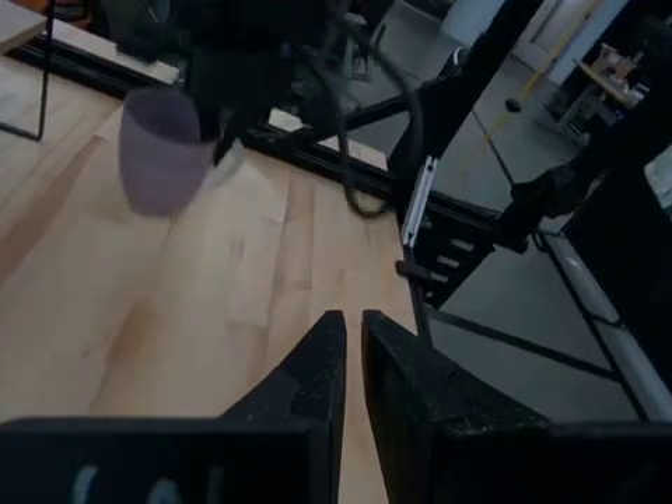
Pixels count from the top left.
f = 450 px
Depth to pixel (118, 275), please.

45.3 centimeters

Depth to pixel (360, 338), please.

54.1 centimeters

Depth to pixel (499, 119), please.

470.9 centimeters

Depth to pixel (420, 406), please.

6.5 centimeters

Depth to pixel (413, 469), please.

6.9 centimeters

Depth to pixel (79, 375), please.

36.5 centimeters

